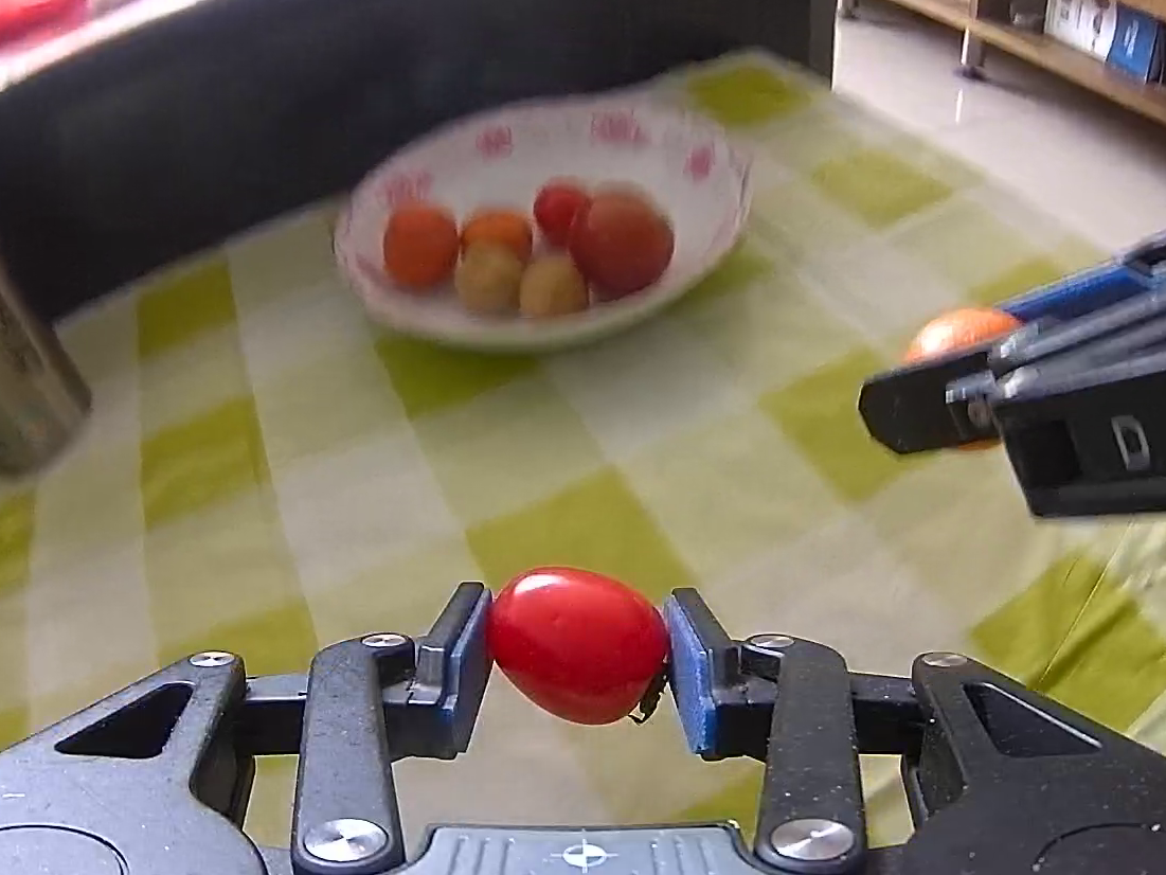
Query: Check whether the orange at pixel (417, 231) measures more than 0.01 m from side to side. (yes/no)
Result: Yes
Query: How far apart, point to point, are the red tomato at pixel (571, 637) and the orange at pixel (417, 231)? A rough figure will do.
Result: 0.22 m
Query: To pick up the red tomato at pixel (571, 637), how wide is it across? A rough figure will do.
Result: 0.03 m
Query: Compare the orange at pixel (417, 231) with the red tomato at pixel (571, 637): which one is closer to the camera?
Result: The red tomato
